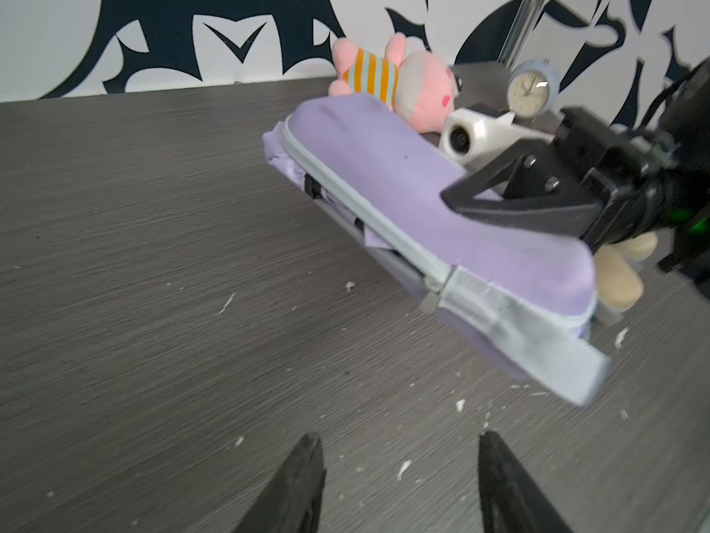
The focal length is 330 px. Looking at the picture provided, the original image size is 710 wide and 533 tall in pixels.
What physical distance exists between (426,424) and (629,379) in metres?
0.243

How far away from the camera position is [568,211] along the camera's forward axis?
158 mm

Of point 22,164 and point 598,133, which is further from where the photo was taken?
point 22,164

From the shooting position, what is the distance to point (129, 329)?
0.308 meters

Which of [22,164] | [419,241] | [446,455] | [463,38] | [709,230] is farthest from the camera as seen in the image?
[463,38]

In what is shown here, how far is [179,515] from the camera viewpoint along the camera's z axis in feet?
0.799

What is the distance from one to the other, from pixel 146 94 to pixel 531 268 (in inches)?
21.22

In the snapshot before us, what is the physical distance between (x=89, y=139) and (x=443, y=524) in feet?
1.726

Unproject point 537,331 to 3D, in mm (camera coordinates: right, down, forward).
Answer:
(73, 24, 123)

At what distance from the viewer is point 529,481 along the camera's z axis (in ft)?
0.216

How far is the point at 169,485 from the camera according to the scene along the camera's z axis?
0.252m

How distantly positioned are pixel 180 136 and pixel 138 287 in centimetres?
20.8

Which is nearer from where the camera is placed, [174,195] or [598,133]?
[598,133]

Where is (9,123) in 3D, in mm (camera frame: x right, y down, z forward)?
(-385, -151, 424)

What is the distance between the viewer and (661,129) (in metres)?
0.179

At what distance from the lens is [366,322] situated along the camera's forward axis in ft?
1.094

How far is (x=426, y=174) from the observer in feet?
0.584

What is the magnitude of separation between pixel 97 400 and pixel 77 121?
0.331 m

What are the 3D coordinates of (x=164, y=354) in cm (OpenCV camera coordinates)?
(-15.7, 6.9, 29.9)

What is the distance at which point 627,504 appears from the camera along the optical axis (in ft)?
0.872

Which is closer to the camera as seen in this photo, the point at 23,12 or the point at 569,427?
the point at 569,427

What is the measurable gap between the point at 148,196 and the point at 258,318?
18.8cm

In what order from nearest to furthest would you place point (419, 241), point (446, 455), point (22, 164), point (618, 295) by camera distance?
point (419, 241) < point (446, 455) < point (618, 295) < point (22, 164)
